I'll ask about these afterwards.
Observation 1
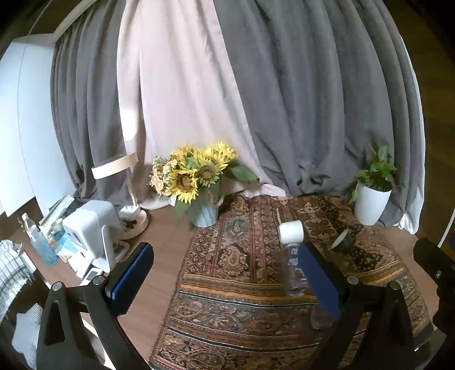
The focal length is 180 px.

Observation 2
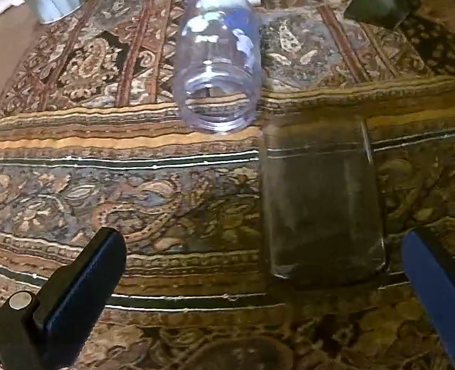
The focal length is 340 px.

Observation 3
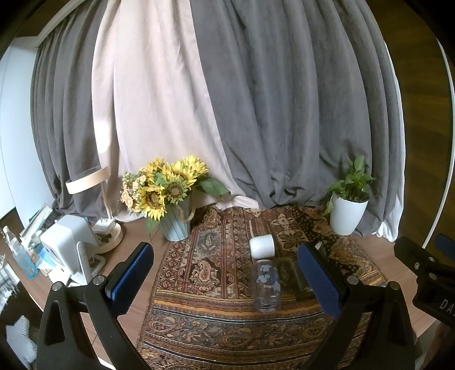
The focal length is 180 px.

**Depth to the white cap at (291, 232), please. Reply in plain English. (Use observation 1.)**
The distance from the camera to the white cap at (291, 232) is 45.0cm.

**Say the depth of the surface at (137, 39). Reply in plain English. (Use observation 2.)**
Relative to the camera, the surface at (137, 39) sits at a depth of 35.0cm.

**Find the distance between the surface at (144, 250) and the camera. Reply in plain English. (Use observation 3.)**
The surface at (144, 250) is at a depth of 9.4cm.

